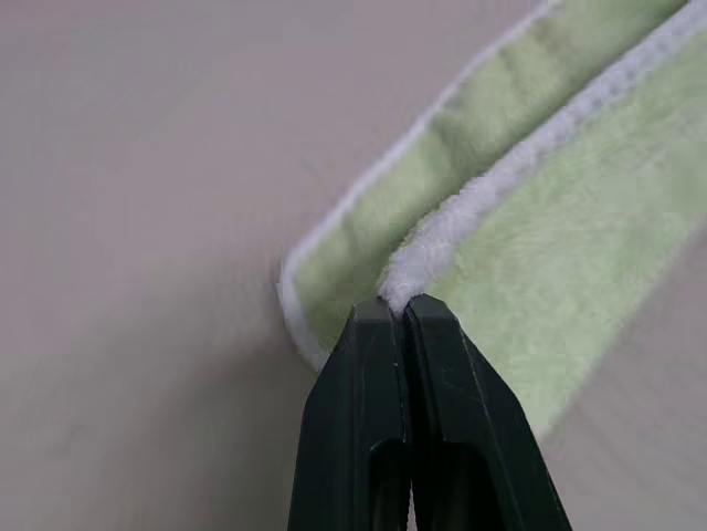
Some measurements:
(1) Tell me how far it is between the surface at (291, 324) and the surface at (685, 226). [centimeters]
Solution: 15.3 cm.
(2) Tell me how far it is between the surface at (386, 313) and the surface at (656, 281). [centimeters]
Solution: 12.4 cm.
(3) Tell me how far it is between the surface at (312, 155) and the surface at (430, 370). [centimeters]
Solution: 17.6 cm.
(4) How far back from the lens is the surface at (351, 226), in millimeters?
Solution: 190 mm.
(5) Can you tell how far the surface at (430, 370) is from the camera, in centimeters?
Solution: 6.8 cm.
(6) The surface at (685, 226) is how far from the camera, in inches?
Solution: 6.3 in.
